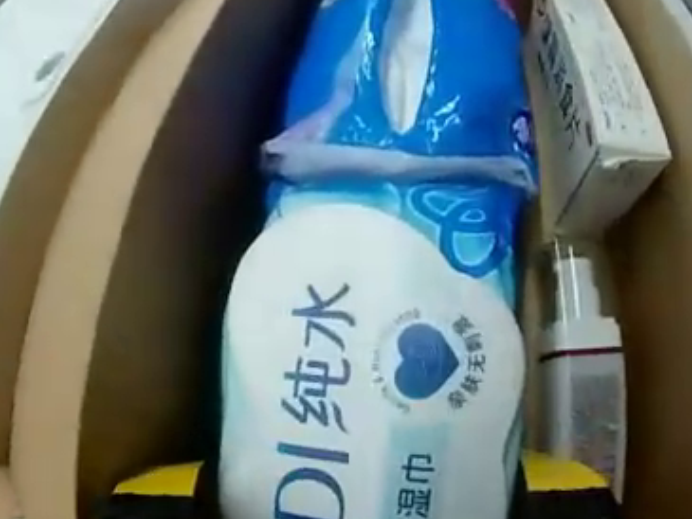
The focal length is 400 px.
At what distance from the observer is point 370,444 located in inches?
3.22

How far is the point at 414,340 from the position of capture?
0.287 feet

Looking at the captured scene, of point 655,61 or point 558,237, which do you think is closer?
point 655,61

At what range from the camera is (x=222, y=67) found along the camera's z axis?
0.11 metres

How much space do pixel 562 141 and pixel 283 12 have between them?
122 millimetres

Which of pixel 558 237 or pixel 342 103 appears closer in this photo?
pixel 342 103

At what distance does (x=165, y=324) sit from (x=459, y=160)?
3.74 inches

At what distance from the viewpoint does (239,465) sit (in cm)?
8.6

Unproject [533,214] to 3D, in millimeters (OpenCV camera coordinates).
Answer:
(77, -19, 152)

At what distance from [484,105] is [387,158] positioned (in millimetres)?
38

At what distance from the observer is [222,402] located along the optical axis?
98 millimetres

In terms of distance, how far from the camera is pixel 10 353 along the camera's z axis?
15.4 cm

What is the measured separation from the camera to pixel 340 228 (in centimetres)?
10.0

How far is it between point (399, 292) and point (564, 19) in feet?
0.42

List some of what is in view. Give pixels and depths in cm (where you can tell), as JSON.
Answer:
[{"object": "white carton", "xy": [594, 93], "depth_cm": 10.6}, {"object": "slim tube", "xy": [579, 358], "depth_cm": 11.1}, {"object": "soft blue-and-white wet wipes pack", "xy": [372, 398], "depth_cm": 8.5}, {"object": "cardboard shoe box", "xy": [59, 321]}]

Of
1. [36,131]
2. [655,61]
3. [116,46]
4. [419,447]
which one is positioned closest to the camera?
[419,447]

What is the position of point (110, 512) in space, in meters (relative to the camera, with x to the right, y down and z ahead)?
(-0.053, 0.055, 0.065)

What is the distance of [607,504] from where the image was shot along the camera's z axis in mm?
62
